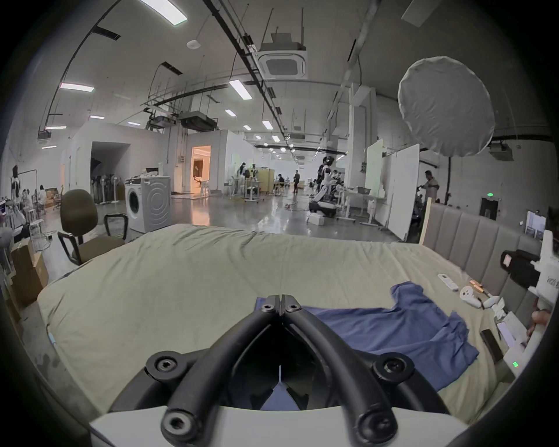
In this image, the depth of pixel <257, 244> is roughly 86 cm.
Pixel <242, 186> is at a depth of 631 cm.
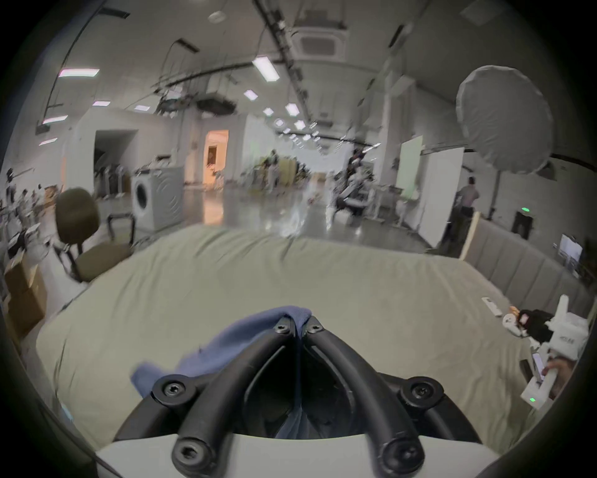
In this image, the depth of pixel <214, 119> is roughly 561 cm.
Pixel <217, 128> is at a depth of 574 cm.
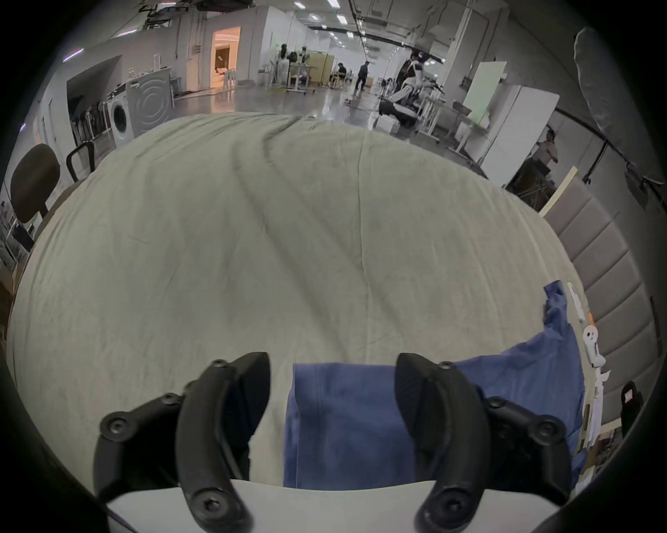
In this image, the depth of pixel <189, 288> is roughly 13 cm.
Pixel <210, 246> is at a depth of 15 cm.
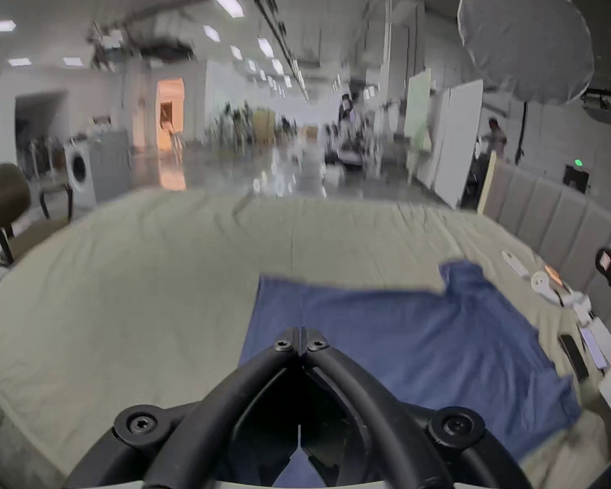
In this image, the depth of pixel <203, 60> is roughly 483 cm.
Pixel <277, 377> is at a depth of 8 cm.
